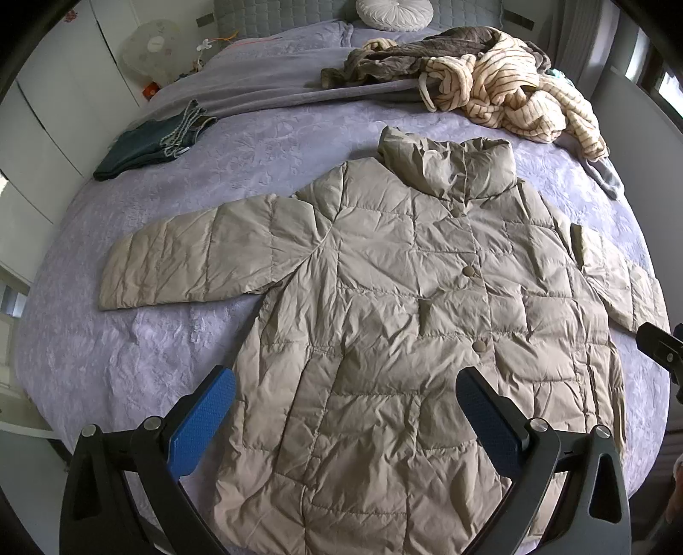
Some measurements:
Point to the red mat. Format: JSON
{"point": null}
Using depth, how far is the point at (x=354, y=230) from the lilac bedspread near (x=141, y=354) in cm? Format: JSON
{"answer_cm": 35.5}
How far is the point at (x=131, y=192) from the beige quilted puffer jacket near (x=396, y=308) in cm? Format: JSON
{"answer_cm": 63.2}
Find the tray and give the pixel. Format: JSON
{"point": null}
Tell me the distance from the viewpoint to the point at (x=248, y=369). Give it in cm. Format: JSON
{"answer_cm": 25.8}
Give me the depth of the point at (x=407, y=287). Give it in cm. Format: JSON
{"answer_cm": 30.3}
